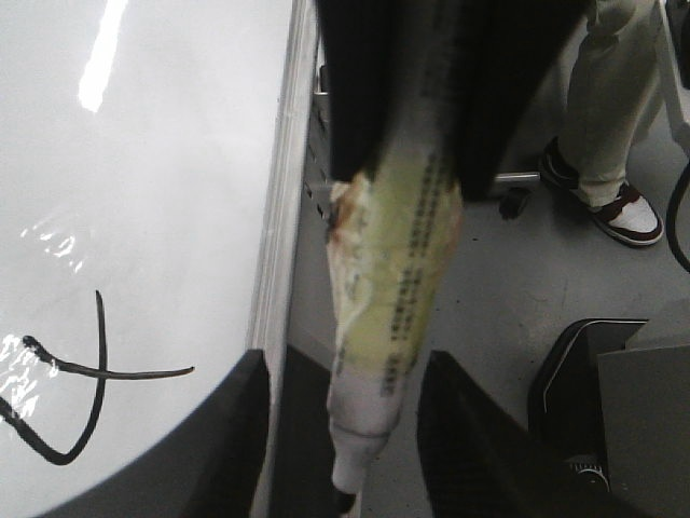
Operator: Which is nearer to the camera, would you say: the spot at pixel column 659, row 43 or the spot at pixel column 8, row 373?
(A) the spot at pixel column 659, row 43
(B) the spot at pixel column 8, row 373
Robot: (B) the spot at pixel column 8, row 373
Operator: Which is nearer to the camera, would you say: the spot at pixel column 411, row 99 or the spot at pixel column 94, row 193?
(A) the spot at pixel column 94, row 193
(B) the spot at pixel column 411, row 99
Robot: (B) the spot at pixel column 411, row 99
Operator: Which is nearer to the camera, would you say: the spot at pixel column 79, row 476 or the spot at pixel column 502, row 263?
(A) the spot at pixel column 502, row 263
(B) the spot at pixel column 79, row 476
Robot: (B) the spot at pixel column 79, row 476
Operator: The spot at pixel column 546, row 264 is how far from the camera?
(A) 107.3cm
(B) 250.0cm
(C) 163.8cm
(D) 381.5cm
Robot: (A) 107.3cm
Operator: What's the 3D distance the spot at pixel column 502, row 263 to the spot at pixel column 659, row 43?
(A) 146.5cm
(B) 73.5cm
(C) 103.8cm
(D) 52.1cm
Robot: (B) 73.5cm
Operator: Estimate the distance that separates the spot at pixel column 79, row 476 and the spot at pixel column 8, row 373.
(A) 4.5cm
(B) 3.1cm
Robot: (A) 4.5cm
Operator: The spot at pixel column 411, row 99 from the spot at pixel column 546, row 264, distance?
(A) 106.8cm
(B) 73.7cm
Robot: (A) 106.8cm
